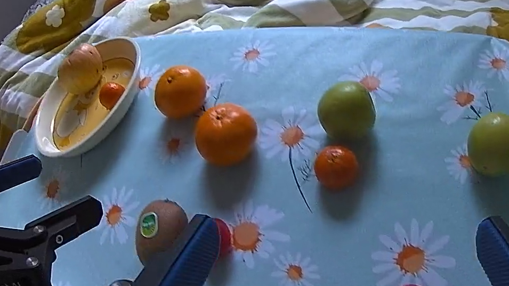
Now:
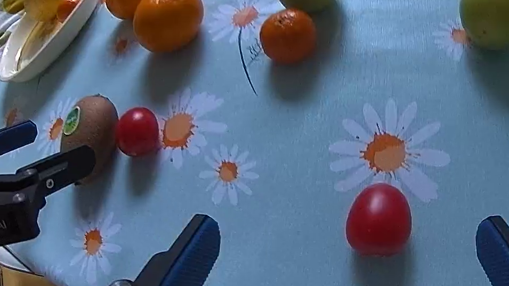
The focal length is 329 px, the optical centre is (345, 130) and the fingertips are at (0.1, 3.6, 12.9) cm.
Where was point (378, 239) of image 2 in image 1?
out of view
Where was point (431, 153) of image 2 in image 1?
[443, 258]
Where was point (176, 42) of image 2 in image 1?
[236, 159]
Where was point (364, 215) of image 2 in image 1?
out of view
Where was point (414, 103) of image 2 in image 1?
[431, 221]
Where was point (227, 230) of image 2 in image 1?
out of view
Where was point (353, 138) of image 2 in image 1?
[387, 249]
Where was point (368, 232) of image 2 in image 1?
out of view
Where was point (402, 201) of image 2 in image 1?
out of view
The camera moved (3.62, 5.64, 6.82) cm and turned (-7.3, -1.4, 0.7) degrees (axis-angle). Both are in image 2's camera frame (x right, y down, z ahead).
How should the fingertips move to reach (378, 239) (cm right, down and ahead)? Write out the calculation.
Same point in image 1: out of view, so can't triangulate
Estimated depth ≈ 13.6 cm
Right of the camera ≈ 1.4 cm
Down from the camera ≈ 4.7 cm
From the fingertips = (right, down, depth) - fingertips = (1.4, 4.7, 13.6) - (0.1, 3.6, 12.9) = (1.3, 1.1, 0.7) cm
Is that point where the fingertips would close? maybe
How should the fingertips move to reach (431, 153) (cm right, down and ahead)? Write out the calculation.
Same point in image 1: (443, 258)
Lens distortion: too large to triangulate
Estimated depth ≈ 17.4 cm
Right of the camera ≈ 4.7 cm
Down from the camera ≈ 1.3 cm
From the fingertips = (right, down, depth) - fingertips = (4.7, 1.3, 17.4) - (0.1, 3.6, 12.9) = (4.6, -2.3, 4.5) cm
Is that point where the fingertips would close? no
